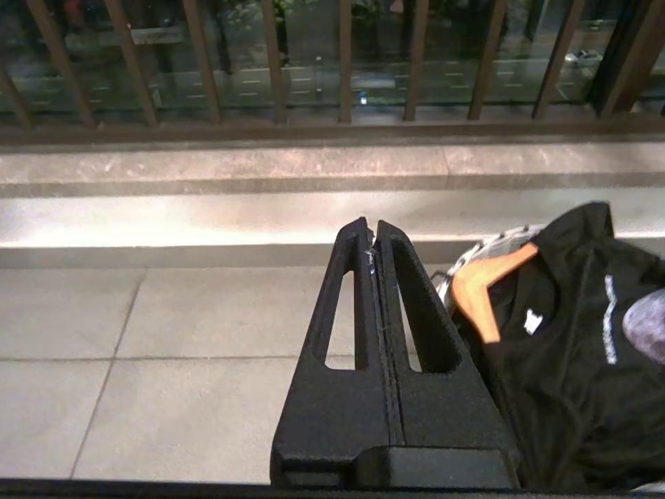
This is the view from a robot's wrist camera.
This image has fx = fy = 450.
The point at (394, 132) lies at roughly 882 mm from the camera.
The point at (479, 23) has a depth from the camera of 778 mm.
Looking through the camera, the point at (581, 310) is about 560 mm away.
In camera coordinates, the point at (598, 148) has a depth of 885 mm.
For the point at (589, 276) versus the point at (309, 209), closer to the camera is the point at (589, 276).
